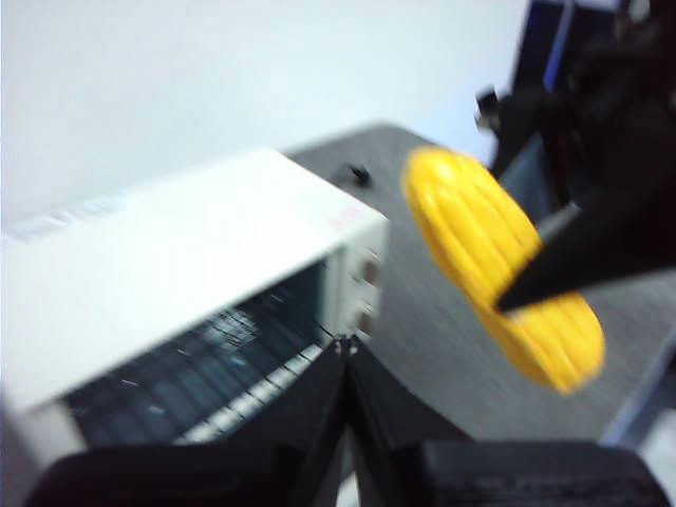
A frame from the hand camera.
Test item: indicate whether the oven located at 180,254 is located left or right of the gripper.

Pretty sure it's left.

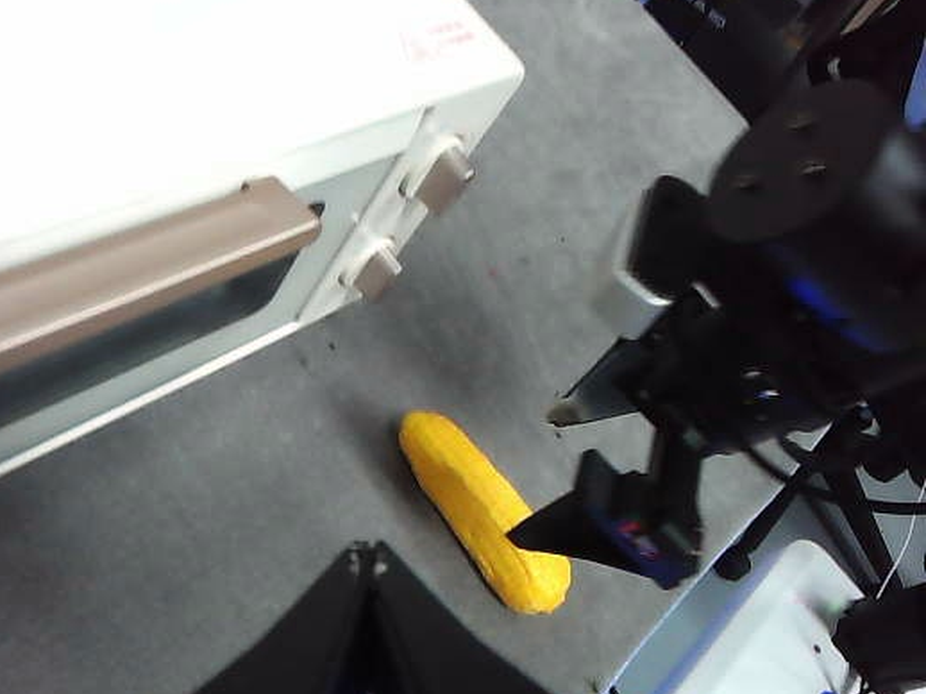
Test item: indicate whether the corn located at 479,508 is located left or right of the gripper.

Pretty sure it's right.

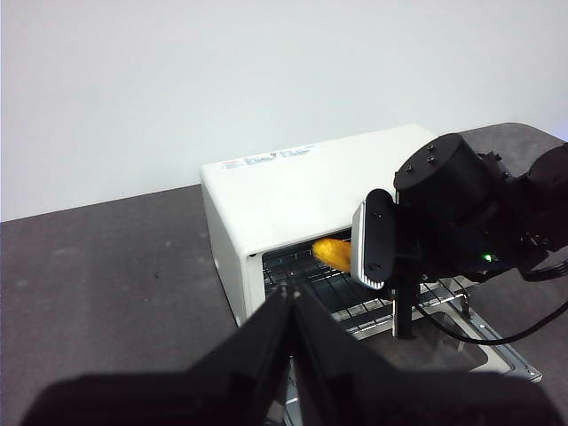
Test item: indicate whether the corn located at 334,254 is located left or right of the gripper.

Pretty sure it's right.

